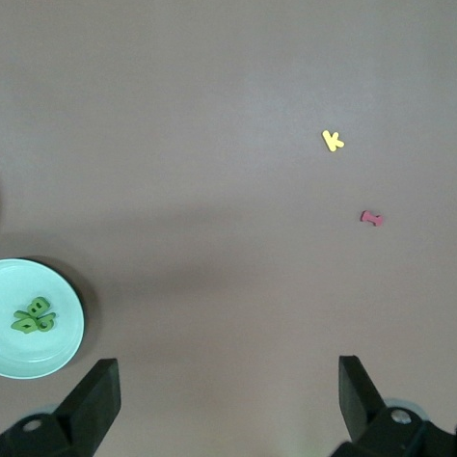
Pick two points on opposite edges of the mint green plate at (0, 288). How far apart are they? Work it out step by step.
Actual span ≈ 19.5 cm
Opposite edges: (17, 259), (17, 378)
Apparent span = 378 - 259 = 119 px
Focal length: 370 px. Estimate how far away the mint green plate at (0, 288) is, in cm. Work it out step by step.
Depth = focal length * actual span / apparent span = 370 * 19.5 / 119 = 60.6 cm
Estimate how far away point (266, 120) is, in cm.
56.1
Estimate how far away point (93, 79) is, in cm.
54.3
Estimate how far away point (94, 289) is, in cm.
59.8
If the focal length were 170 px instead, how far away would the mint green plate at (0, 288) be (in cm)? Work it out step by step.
Depth = focal length * actual span / apparent span = 170 * 19.5 / 119 = 27.9 cm
